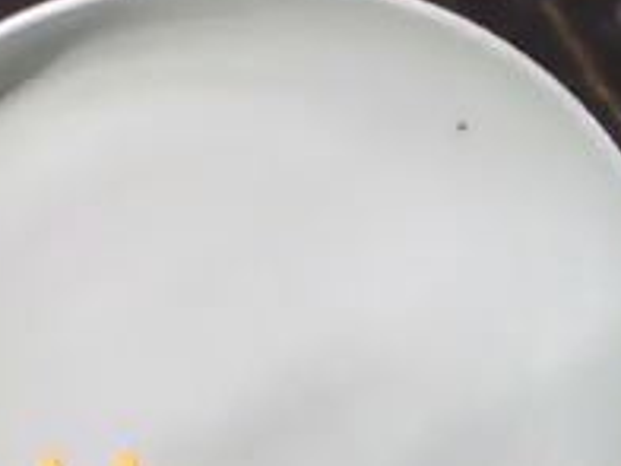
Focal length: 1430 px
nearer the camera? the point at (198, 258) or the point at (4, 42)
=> The point at (4, 42)
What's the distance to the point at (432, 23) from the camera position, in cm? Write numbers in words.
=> Twenty-seven centimetres
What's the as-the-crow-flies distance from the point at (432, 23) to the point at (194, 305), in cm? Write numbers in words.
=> Nine centimetres
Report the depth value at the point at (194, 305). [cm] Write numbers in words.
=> Thirty-two centimetres
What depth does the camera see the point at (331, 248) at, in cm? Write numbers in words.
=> Thirty-two centimetres
